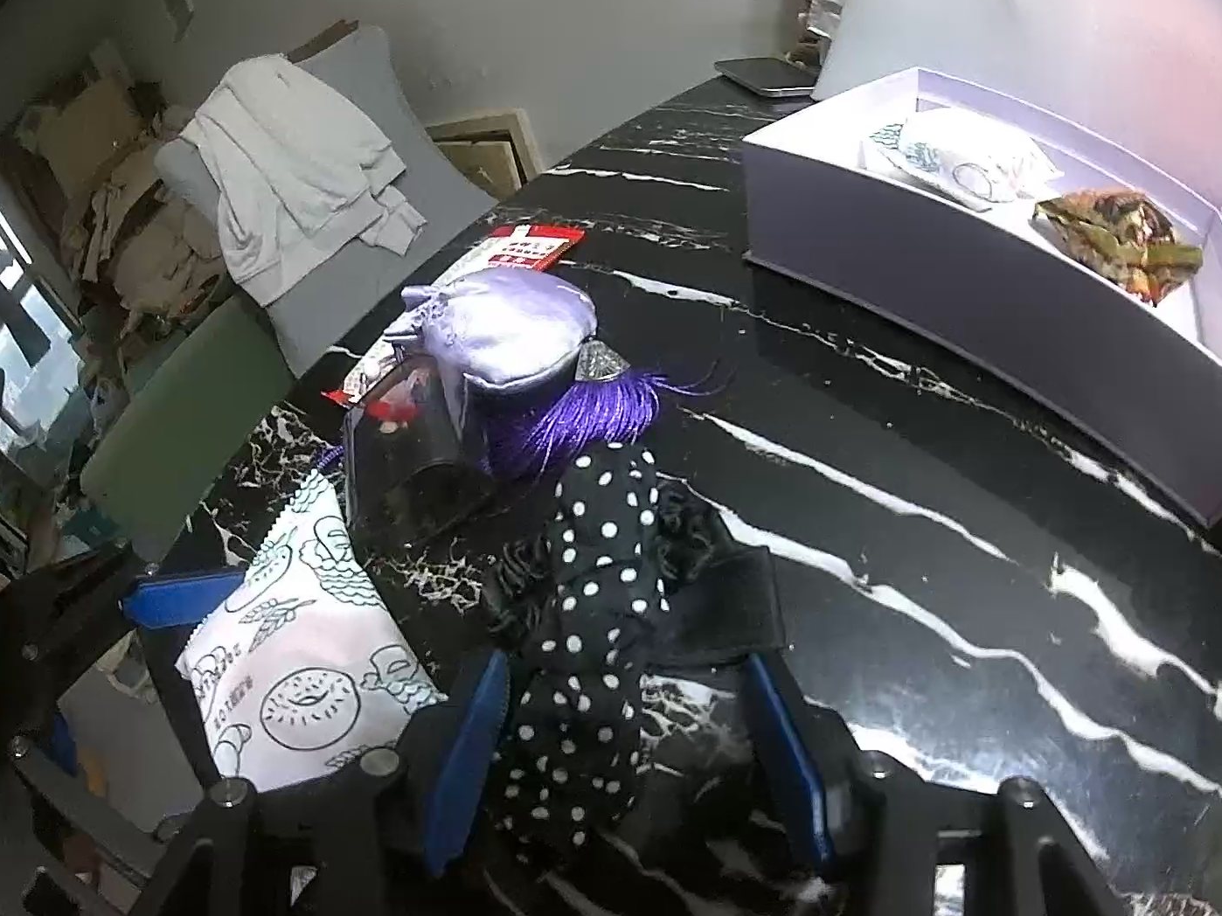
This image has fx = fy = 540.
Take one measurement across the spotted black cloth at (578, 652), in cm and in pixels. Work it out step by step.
Actual span ≈ 2.9 cm
Edges: (522, 640), (641, 667)
Span in pixels = √((641 - 522)² + (667 - 640)²) = 122 px
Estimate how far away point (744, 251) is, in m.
0.217
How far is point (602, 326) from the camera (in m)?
0.206
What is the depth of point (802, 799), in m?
0.076
